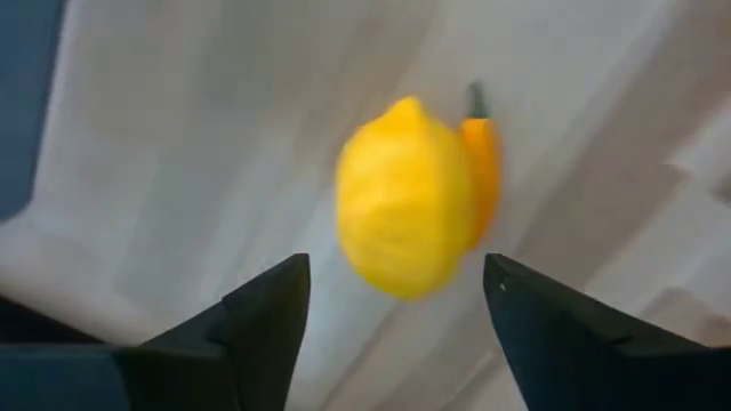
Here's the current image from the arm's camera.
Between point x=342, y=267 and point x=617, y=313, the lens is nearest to point x=617, y=313.
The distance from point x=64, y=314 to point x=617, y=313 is 240 millimetres.
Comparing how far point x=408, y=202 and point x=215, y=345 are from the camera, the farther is point x=408, y=202.
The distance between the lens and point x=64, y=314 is 190 millimetres.
